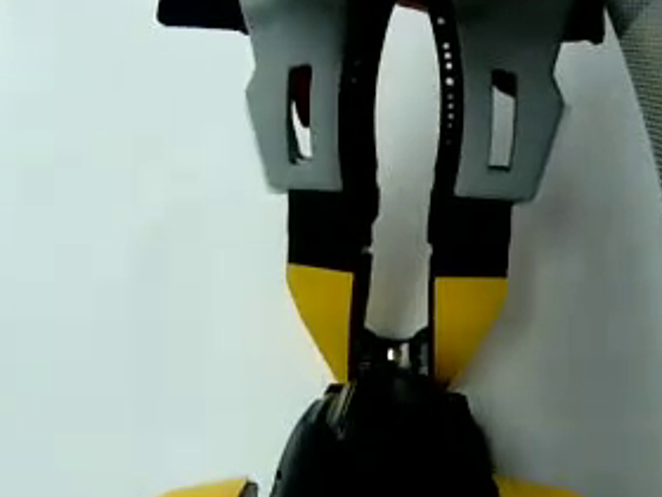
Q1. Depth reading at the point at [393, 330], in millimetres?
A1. 187 mm

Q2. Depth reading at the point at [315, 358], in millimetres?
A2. 186 mm

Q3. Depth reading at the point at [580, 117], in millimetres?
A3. 221 mm

